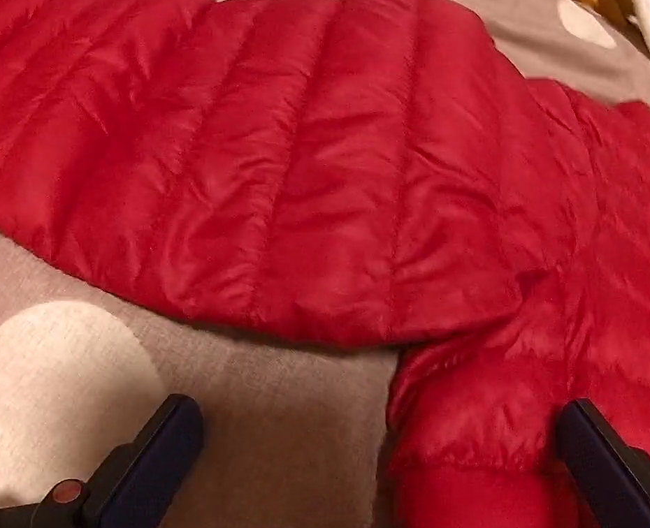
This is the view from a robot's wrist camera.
<question>At what distance from the camera does the spot at [24, 200] appear (centimetres)? Number only.</question>
<answer>11.1</answer>
<question>Estimate how far from the lens the polka-dot bedspread near [245, 416] is. In centimetres, please. Number only.</question>
<answer>10.8</answer>
<question>What's the spatial distance between the spot at [298, 108] and the polka-dot bedspread near [245, 416] (centimetres)? Number only.</question>
<answer>9.7</answer>
<question>What's the depth to the spot at [298, 108] (centimetres)? Number only.</question>
<answer>13.8</answer>
<question>From this vantage point, how far off is the spot at [602, 507] (centimetres)? Number only.</question>
<answer>7.2</answer>
